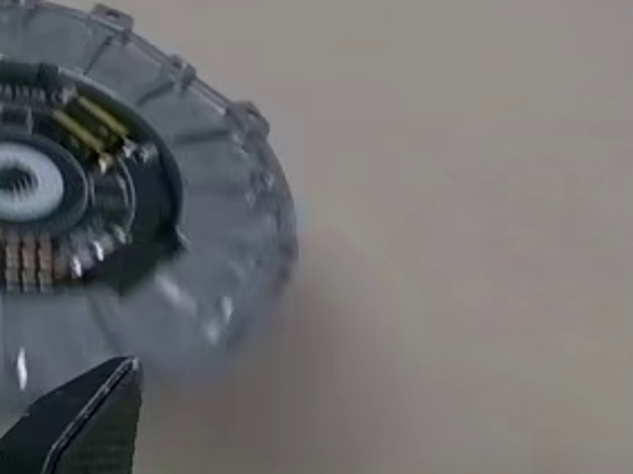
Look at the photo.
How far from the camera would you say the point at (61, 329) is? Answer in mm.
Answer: Estimated at 133 millimeters.
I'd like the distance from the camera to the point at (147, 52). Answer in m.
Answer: 0.178 meters, roughly.
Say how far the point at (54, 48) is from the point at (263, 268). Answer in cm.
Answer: Close to 6.0 centimeters.
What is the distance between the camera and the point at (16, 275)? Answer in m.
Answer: Depth: 0.137 meters.
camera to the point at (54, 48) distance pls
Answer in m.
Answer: 0.171 meters or so.
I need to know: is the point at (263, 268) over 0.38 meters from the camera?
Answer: no
